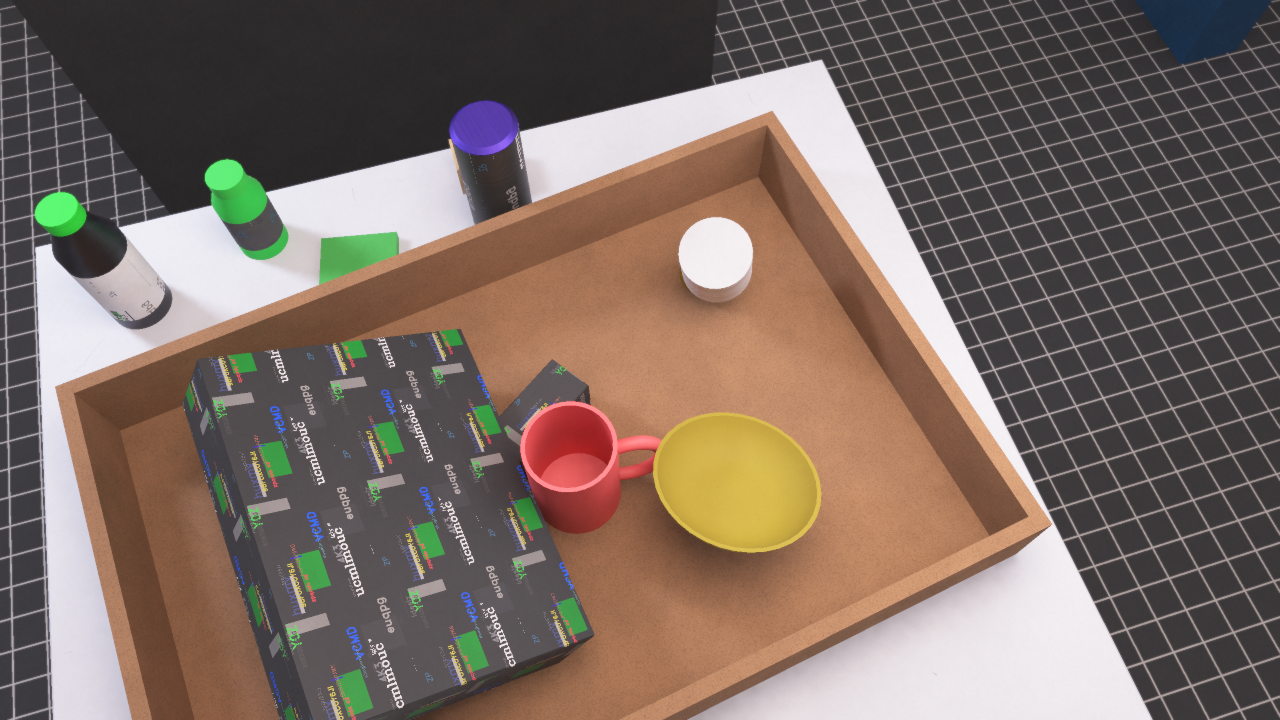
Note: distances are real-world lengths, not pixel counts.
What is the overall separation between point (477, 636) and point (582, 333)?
28.6cm

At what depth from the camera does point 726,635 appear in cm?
72.4

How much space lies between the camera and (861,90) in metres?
1.75

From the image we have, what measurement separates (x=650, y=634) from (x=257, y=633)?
10.55 inches

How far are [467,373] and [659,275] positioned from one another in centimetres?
20.2

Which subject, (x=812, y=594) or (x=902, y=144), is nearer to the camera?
(x=812, y=594)

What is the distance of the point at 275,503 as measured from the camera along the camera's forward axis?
0.62 metres

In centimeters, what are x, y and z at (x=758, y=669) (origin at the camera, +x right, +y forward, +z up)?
(7.6, 64.3, -19.9)

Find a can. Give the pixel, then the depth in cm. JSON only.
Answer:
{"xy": [490, 159], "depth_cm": 76.5}

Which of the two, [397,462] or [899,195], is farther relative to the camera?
[899,195]

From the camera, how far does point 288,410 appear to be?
0.66 m

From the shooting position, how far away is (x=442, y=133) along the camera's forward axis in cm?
135.2

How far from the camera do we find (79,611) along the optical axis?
737mm

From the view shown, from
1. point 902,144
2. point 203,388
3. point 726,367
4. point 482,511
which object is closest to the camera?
point 203,388

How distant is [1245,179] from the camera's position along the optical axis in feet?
5.46

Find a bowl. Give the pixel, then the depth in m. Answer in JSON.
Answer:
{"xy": [737, 482], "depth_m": 0.725}

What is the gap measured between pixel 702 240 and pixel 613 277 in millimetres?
113

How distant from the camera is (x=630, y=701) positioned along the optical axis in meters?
0.70

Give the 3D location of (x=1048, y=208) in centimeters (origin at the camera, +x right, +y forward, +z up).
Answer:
(67.0, 164.0, 24.9)
